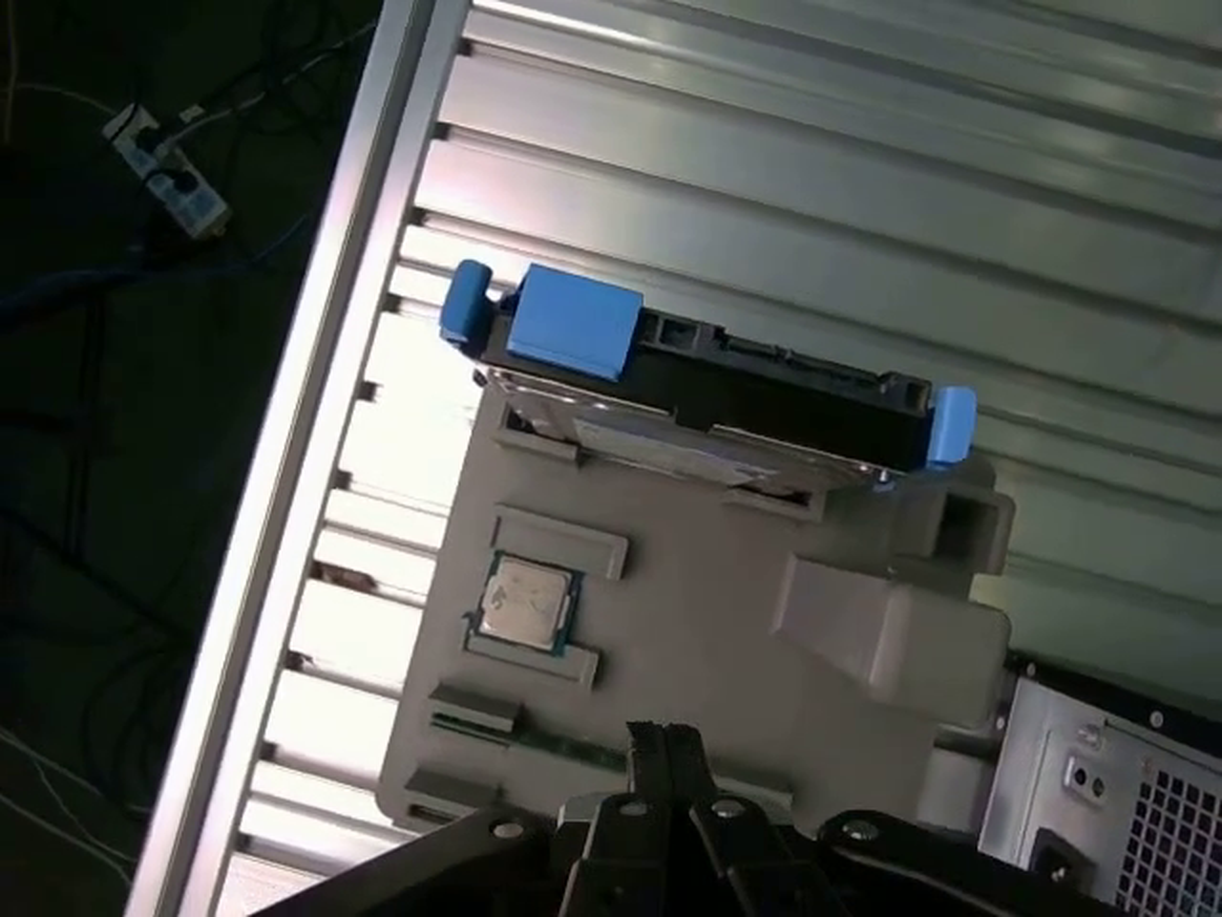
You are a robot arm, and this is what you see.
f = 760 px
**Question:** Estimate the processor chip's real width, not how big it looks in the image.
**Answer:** Something like 34 mm.

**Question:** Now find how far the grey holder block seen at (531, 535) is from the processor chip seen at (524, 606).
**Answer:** Just about 28 mm.

